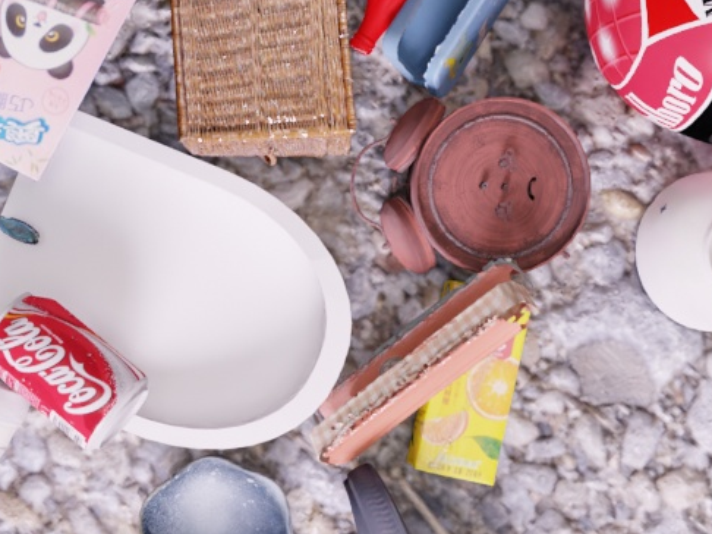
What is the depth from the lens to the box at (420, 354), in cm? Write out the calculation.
Opposite edges: (311, 448), (525, 284)
True span across the line of sight ≈ 18.2 cm
Span in the image = sqrt((525 - 311)^2 + (448 - 284)^2) = 270 px
Focal length ≈ 1340 px
Depth = focal length * true span / span in the image = 1340 * 18.2 / 270 = 90.3 cm
